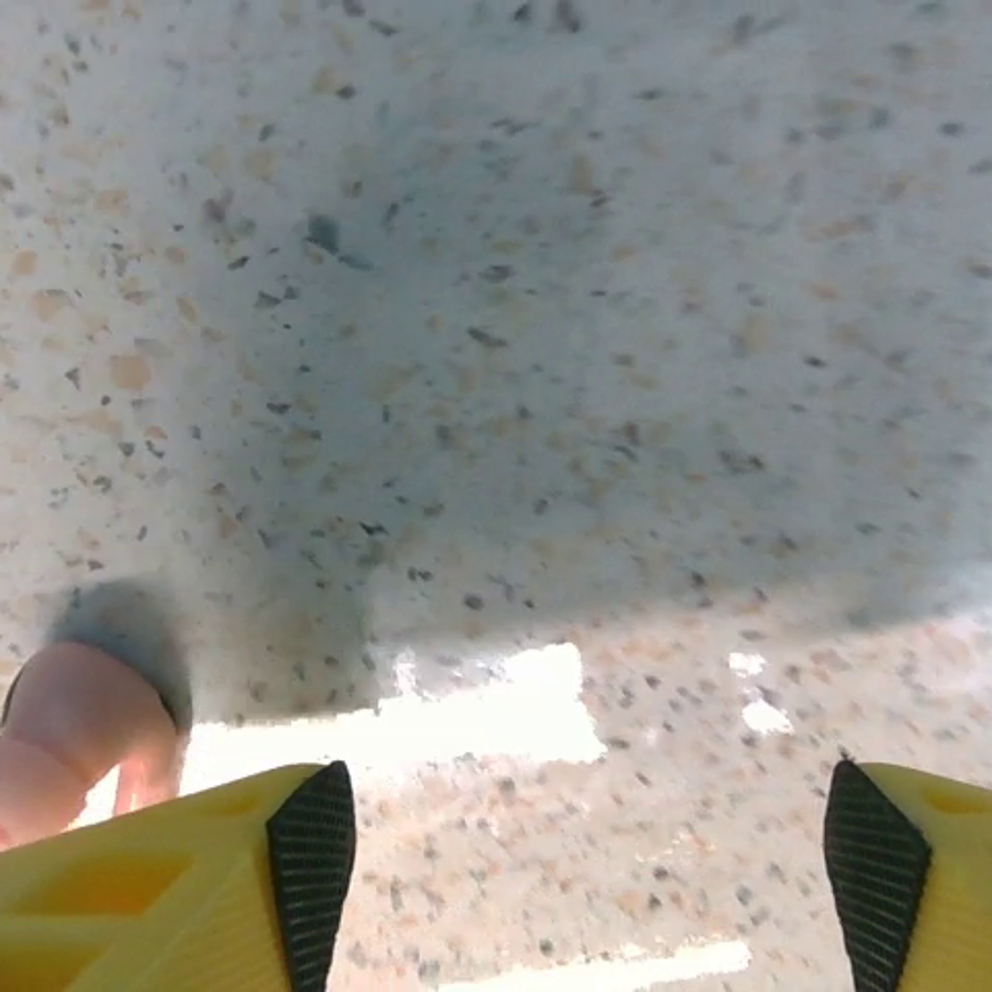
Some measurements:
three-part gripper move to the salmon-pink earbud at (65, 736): 0.06 m to the left, then 0.01 m up, then 0.00 m forward
